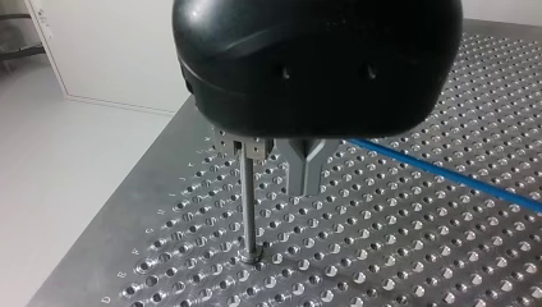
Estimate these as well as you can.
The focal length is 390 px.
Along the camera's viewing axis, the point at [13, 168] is 1354mm out.
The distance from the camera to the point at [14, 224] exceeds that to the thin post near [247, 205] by 933mm.
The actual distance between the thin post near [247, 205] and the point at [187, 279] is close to 73mm.
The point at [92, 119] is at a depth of 1553mm.
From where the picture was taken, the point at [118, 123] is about 1538mm away.
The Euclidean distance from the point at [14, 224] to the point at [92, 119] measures 517mm.
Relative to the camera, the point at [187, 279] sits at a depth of 275mm.
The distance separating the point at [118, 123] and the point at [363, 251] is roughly 1435mm.
